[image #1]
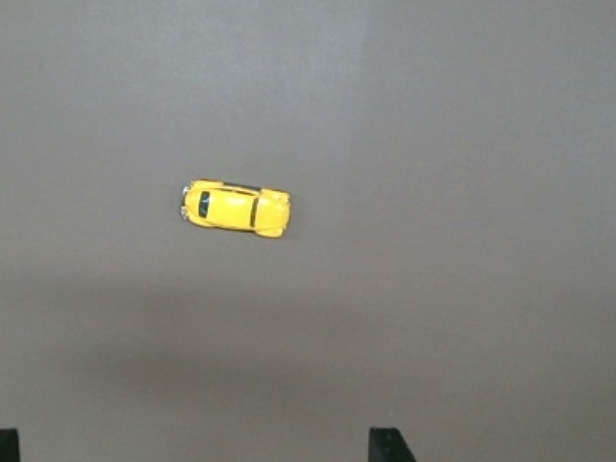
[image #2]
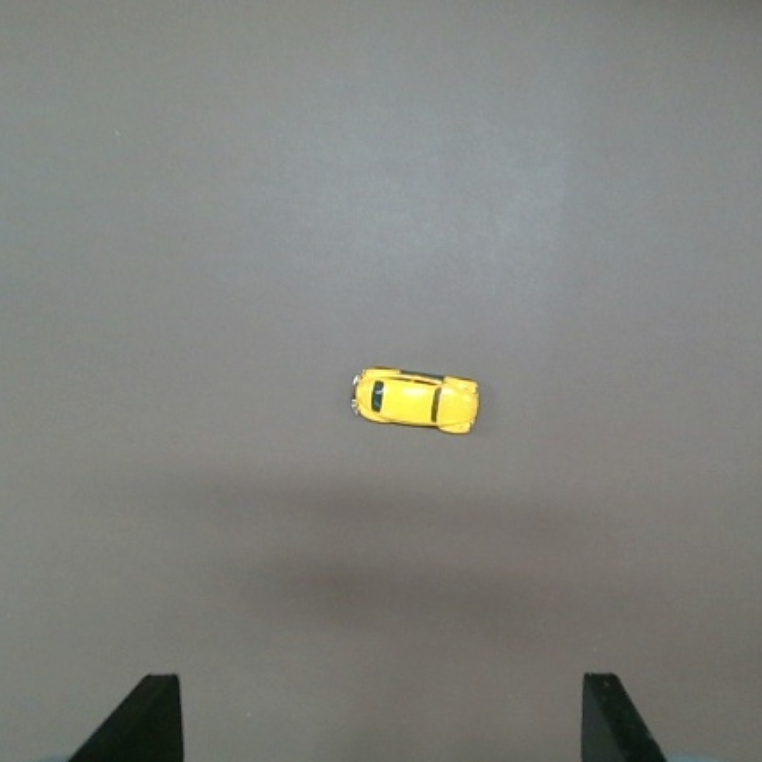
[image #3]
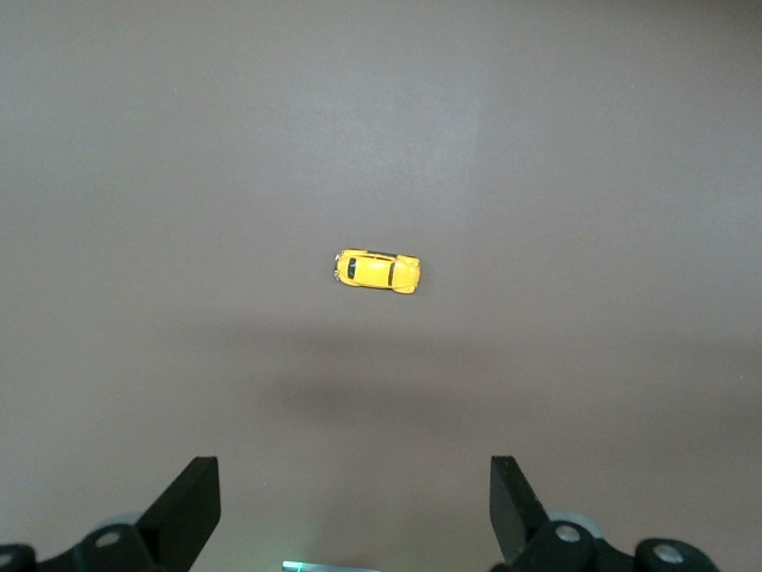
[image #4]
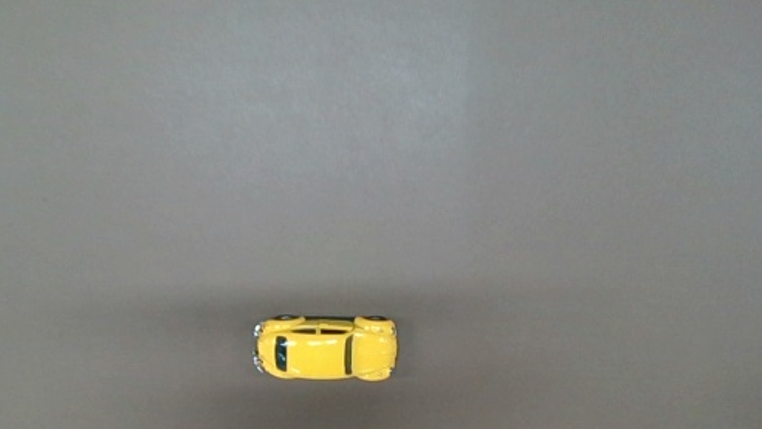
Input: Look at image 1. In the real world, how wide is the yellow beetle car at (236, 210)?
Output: 4.5 cm
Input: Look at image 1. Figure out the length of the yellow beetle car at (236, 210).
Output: 10.8 cm
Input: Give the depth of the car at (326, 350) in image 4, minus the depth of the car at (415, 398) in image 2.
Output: -13.4 cm
